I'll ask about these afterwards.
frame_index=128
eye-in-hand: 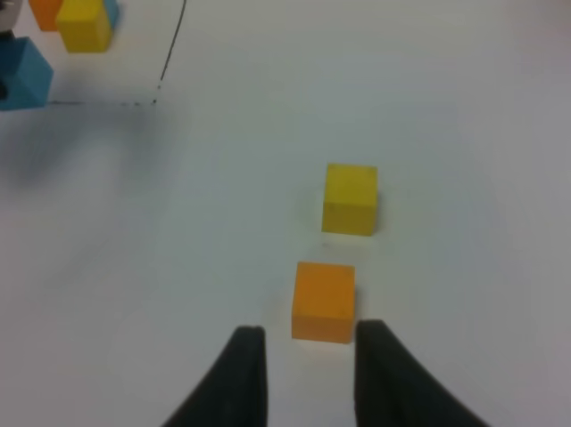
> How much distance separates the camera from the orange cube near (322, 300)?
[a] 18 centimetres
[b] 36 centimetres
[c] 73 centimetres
b
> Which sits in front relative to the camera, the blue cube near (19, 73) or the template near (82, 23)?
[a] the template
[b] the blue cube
b
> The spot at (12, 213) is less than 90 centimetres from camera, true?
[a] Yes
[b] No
a
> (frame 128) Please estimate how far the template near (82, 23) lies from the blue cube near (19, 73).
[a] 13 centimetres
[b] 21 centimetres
b
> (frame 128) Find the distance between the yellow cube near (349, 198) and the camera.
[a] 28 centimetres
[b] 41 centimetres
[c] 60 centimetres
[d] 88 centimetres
b
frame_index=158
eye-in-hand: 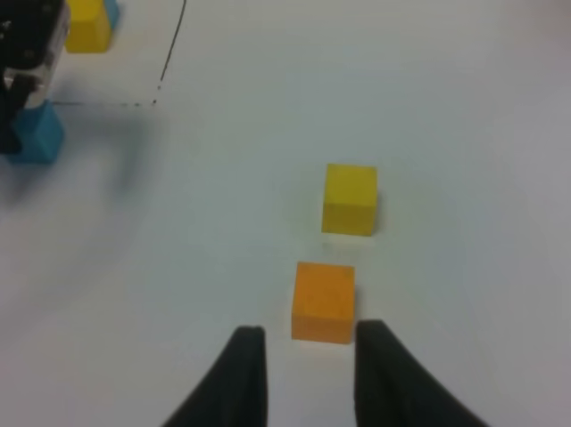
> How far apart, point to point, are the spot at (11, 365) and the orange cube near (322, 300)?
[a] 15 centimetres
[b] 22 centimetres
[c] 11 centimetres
b
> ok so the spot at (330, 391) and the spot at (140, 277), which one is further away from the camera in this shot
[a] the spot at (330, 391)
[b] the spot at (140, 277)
b
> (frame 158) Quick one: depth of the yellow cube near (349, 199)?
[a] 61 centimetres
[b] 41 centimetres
b
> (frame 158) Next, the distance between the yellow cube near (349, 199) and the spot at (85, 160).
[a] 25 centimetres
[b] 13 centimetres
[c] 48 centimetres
a
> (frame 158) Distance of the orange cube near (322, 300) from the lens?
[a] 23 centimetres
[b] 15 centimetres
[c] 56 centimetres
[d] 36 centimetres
d
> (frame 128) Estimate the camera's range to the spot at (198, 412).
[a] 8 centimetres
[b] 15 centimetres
a
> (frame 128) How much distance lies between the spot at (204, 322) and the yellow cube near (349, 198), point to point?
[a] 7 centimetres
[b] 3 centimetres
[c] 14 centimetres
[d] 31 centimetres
c
